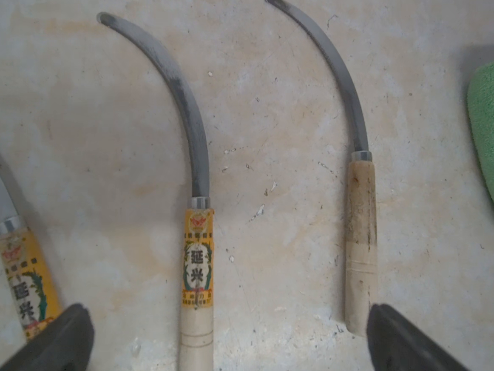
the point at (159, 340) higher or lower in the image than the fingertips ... Lower.
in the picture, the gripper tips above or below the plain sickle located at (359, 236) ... Below.
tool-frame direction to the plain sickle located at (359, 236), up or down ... Down.
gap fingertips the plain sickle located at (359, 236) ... 0.170 metres.
